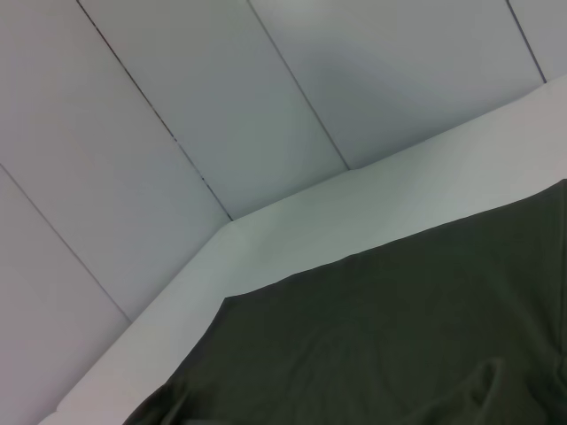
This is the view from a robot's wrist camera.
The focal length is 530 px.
**How far away does the point at (x=451, y=125) sit from the point where this was shot?**
39.0 in, roughly.

**I'd like to know which is nearer the camera: the point at (x=107, y=345) or the point at (x=352, y=359).**
The point at (x=352, y=359) is in front.

**Say the depth of the point at (x=500, y=332).**
The depth is 17.4 in.

**The point at (x=159, y=370) and the point at (x=58, y=17): which one is nearer to the camera?**
The point at (x=159, y=370) is closer to the camera.

